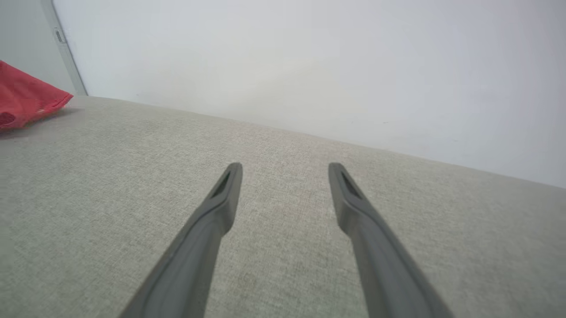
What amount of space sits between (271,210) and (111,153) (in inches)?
8.06

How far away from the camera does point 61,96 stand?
346 mm

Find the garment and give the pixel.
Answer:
(26, 106)

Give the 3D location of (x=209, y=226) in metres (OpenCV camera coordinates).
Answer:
(-0.025, 0.024, 0.075)

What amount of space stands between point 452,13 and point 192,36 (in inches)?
21.53

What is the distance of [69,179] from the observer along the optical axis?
0.203 meters

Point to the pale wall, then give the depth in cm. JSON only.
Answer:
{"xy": [309, 66], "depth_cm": 47.2}

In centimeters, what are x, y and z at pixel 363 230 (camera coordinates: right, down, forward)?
(2.7, 2.4, 7.1)

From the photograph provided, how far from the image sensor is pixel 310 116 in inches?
20.72

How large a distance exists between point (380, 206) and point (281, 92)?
391mm

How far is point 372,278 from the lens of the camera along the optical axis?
0.201ft

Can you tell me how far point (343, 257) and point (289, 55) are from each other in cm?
43.9

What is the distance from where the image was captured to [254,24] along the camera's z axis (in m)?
0.467

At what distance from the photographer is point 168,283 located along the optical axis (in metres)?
0.056

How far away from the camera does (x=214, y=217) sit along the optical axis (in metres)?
0.079

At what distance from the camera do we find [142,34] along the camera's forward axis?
572 mm

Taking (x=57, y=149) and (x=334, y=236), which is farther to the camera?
(x=57, y=149)

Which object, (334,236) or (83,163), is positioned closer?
(334,236)

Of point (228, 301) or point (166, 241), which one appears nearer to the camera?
point (228, 301)
